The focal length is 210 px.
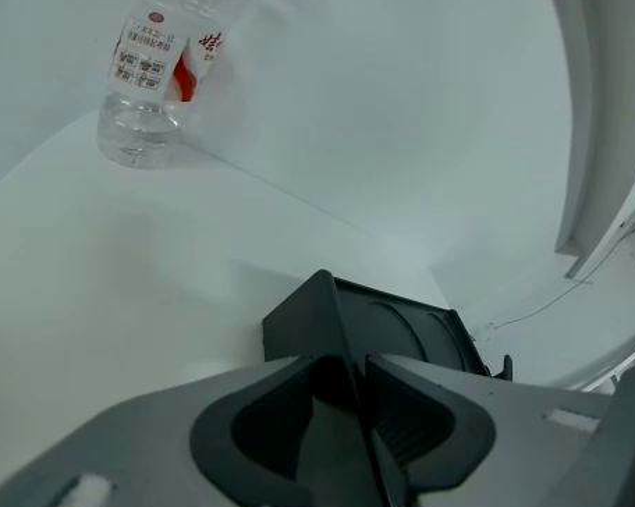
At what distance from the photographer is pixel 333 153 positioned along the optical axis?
28.1 centimetres

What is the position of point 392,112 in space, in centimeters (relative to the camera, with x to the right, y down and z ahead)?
(9.7, -19.1, 24.2)

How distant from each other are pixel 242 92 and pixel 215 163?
0.093m

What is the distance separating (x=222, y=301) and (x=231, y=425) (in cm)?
12.0

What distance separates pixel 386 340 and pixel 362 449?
0.221ft

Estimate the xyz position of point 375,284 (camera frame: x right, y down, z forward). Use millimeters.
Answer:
(92, 50, 327)

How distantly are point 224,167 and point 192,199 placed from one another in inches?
3.35

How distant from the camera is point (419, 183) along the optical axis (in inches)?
13.47

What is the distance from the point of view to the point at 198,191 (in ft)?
0.670

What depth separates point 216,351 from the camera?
0.131 m

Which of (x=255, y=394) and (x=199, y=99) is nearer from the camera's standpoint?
(x=255, y=394)

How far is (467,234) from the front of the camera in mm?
493

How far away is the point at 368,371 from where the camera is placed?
0.090 m

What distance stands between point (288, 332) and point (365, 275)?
0.719 feet

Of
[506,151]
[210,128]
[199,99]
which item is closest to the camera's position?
[199,99]

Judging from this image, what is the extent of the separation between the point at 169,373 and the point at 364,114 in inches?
12.81

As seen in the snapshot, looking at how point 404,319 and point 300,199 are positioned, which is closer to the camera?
point 404,319

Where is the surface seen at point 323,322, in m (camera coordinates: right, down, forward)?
(0.003, 0.037, 0.110)

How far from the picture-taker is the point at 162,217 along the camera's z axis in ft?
0.525

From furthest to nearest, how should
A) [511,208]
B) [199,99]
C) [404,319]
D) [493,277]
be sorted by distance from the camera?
[493,277]
[511,208]
[199,99]
[404,319]

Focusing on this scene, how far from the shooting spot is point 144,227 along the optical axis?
0.144 meters

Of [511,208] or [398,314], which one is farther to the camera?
[511,208]

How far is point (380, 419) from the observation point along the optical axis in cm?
7.7
